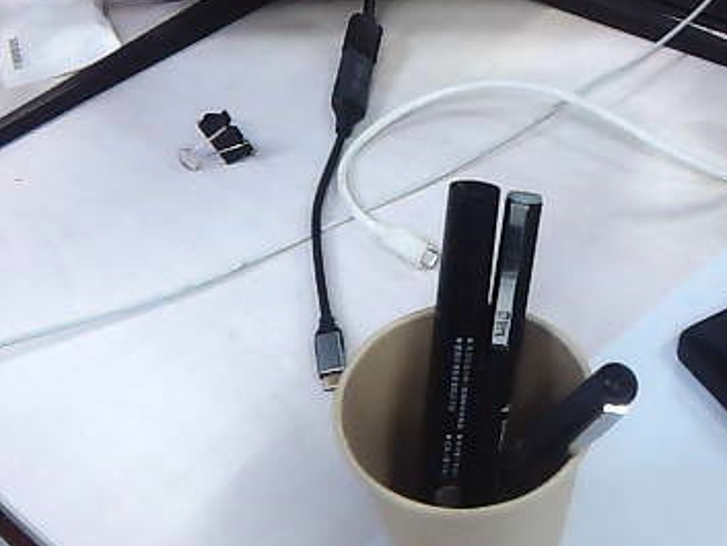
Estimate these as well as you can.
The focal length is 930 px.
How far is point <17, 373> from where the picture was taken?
423 mm.
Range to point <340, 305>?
427 mm.
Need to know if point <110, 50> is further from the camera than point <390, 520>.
Yes.
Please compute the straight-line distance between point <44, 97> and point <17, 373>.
199 mm.
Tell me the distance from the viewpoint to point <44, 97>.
560 mm.
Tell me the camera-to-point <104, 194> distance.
506 mm.
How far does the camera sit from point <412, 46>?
574 mm.
